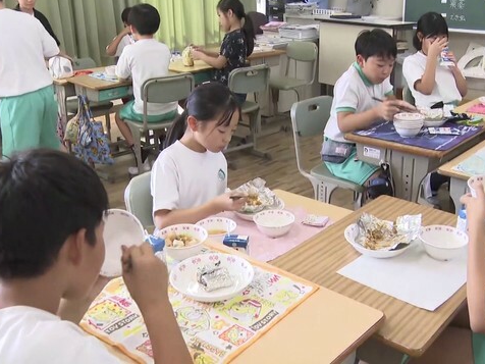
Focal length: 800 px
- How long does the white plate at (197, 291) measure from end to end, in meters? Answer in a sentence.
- In the real world, the longest dimension of the white plate at (197, 291) is about 0.22m.
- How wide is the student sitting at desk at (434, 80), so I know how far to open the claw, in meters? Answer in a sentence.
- Width-wise, the student sitting at desk at (434, 80) comes in at 0.29m.
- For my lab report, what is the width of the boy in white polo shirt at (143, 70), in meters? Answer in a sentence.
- The breadth of the boy in white polo shirt at (143, 70) is about 0.30m.
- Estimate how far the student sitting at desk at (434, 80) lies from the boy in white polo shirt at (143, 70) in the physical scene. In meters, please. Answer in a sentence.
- The Euclidean distance from the boy in white polo shirt at (143, 70) to the student sitting at desk at (434, 80) measures 1.67m.
